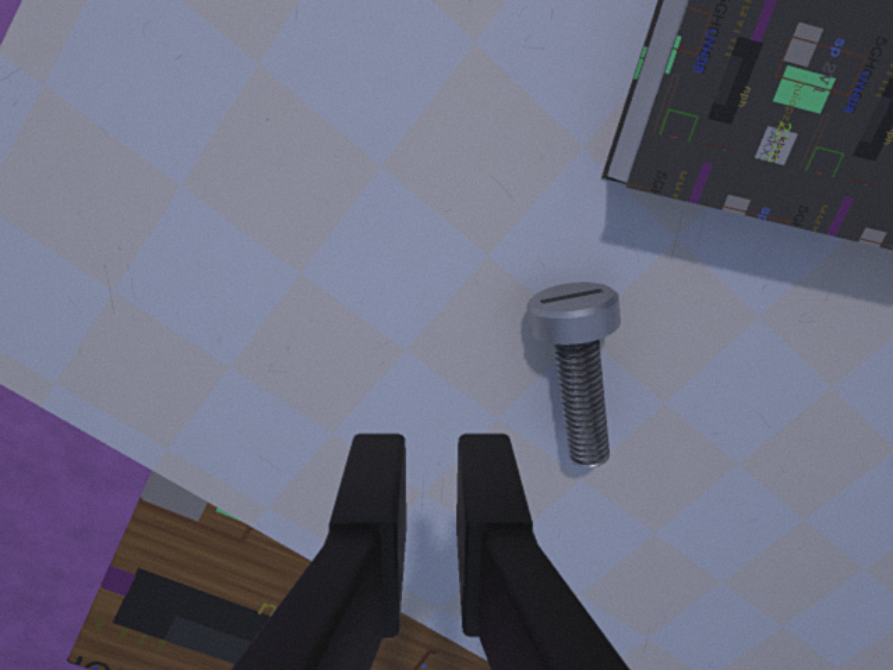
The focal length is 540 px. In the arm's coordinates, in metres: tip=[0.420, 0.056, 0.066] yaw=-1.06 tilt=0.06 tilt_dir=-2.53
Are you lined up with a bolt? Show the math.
Bolt: at (578, 363)
Going straight down, the gripper lands at: (430, 264)
Error right in the image ~ 0.063 m
Error up in the image ~ -0.035 m
Image right, in the arm's axes = (cos(yaw), sin(yaw)) = (cos(-1.06), sin(-1.06)) = (0.489, -0.872)
Image up, in the arm's axes = (-sin(yaw), cos(yaw)) = (0.872, 0.489)
Move = error right * image right + error up * image up = 0.063 * (0.489, -0.872) + (-0.035) * (0.872, 0.489) = (0.000, -0.072) m
New position = tip + move = (0.420, 0.056) + (0.000, -0.072) = (0.420, -0.016) m
Length of the move = sqrt(0.000**2 + (-0.072)**2) = 0.072 m
Lined up (within 0.02 m)? 0.072 >= 0.02, so no
